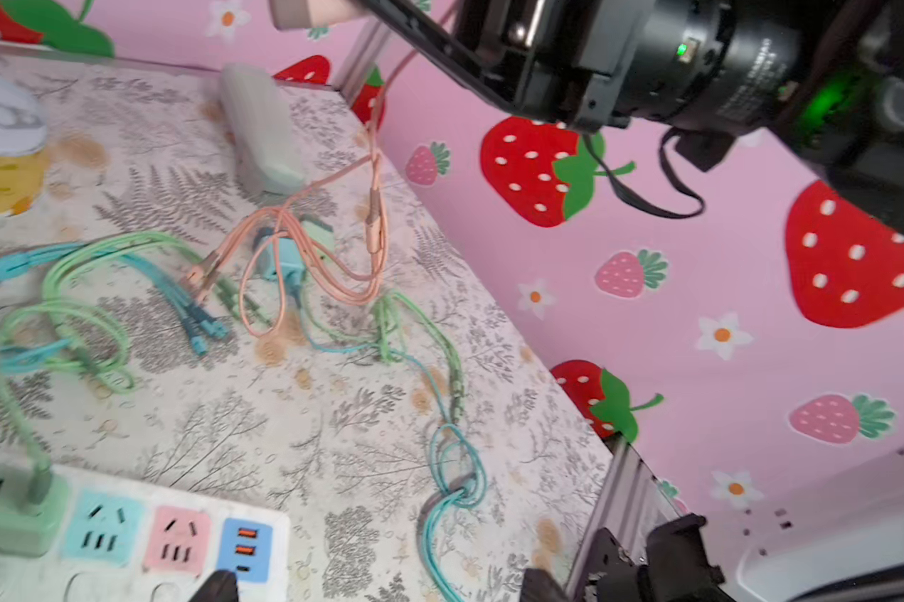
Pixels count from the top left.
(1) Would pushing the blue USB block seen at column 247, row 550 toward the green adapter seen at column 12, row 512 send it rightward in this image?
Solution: No
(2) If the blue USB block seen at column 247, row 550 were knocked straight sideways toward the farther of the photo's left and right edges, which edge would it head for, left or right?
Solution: Right
